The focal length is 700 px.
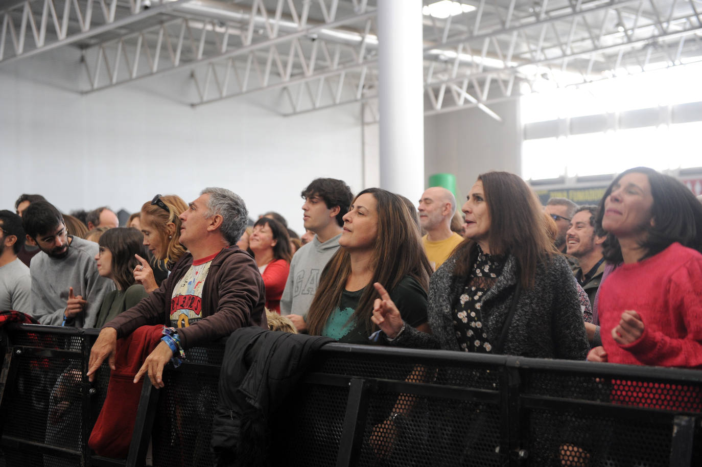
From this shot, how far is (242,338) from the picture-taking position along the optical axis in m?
2.19

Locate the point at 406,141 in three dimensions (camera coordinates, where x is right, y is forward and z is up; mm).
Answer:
(431, 5453, 713)

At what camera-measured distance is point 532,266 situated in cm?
228

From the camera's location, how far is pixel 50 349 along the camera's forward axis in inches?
111

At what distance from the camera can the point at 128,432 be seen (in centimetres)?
248

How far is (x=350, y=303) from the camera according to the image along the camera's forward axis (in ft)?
9.04

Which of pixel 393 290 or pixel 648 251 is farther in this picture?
pixel 393 290

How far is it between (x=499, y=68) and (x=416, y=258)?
13210 mm

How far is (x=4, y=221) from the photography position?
4.32 m

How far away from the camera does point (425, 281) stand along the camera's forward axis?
8.96ft

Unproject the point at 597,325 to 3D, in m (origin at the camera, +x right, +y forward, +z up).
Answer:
(1.01, 2.87, -0.38)

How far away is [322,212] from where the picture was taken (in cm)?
388

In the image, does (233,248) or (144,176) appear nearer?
(233,248)

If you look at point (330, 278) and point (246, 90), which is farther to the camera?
point (246, 90)

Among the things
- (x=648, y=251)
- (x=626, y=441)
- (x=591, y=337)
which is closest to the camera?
(x=626, y=441)

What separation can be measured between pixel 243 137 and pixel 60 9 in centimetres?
537

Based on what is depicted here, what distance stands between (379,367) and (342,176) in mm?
17512

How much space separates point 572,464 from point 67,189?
14.2 metres

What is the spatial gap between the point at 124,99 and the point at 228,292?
14.0 meters

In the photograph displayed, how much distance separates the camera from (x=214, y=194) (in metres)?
2.92

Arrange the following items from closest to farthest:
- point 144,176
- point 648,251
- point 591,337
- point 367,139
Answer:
1. point 648,251
2. point 591,337
3. point 144,176
4. point 367,139

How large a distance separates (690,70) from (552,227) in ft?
52.6

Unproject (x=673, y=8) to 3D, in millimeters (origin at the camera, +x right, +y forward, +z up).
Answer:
(5420, 11781, 3780)
